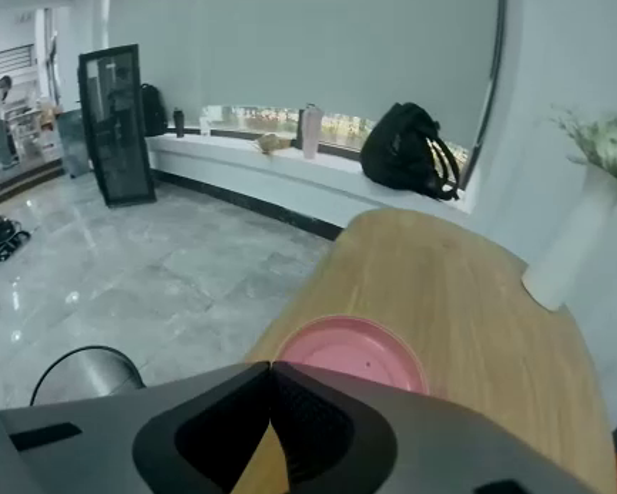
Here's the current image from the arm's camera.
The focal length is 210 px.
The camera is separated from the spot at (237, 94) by 1178mm.
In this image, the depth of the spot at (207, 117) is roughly 1335mm.
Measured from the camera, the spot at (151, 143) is 1440mm away.
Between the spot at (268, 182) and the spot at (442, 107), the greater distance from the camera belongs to the spot at (268, 182).
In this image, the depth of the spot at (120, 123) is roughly 923mm.
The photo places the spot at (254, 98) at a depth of 1157mm.
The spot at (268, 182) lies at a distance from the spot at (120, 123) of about 1029mm.
